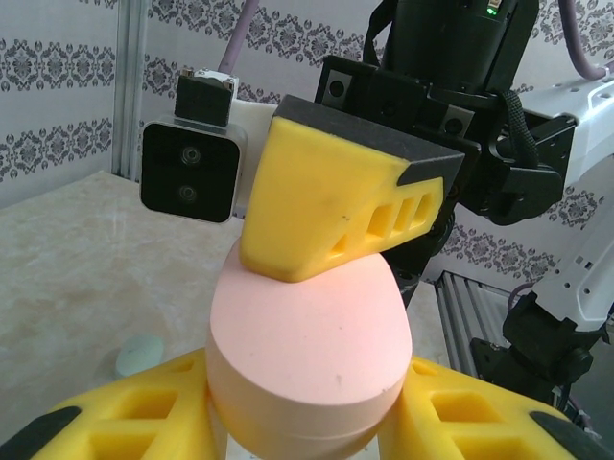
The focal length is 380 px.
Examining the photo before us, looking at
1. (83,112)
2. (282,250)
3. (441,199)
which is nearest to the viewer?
(282,250)

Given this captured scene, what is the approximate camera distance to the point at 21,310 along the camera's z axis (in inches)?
16.32

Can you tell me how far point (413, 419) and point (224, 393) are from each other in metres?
0.032

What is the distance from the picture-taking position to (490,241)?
0.733m

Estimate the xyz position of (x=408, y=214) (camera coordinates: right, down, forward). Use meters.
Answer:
(0.028, -0.005, 0.097)

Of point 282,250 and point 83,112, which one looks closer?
point 282,250

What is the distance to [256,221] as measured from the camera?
0.259 ft

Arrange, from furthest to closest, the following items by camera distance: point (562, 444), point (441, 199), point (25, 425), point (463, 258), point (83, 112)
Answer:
point (463, 258)
point (83, 112)
point (25, 425)
point (441, 199)
point (562, 444)

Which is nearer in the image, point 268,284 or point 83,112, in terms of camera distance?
point 268,284

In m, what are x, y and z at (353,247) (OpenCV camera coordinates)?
(0.012, 0.003, 0.085)

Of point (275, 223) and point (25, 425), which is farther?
point (25, 425)

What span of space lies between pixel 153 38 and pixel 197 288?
1.685 ft

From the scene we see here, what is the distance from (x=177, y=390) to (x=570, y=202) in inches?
31.35

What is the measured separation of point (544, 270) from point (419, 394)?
80.7 centimetres

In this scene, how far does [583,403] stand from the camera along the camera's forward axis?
529 millimetres

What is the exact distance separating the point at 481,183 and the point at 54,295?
0.472 m

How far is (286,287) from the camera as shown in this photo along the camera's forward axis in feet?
0.255

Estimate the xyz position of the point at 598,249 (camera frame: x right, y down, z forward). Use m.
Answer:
(0.312, 0.017, 0.391)

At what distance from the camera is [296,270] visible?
0.077 meters

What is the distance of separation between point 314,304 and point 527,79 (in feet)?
2.323

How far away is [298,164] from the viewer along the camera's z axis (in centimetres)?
7.9

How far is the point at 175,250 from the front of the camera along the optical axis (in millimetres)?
595

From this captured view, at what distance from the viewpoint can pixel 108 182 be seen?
2.415 feet
